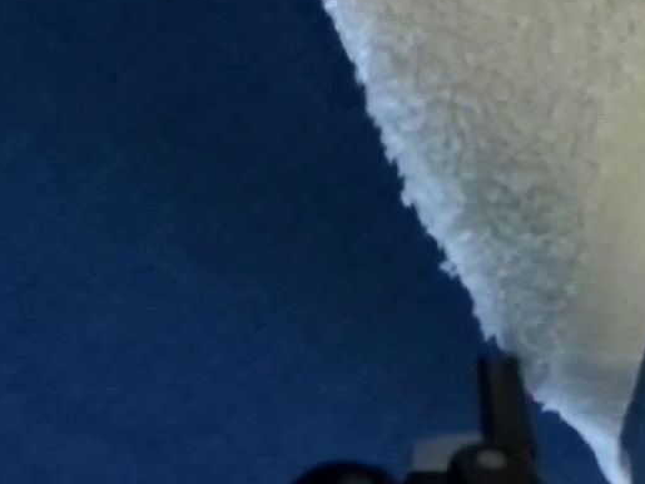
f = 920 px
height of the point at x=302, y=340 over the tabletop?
0.0 cm
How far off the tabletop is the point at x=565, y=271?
1.7 cm
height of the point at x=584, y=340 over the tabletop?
2.0 cm
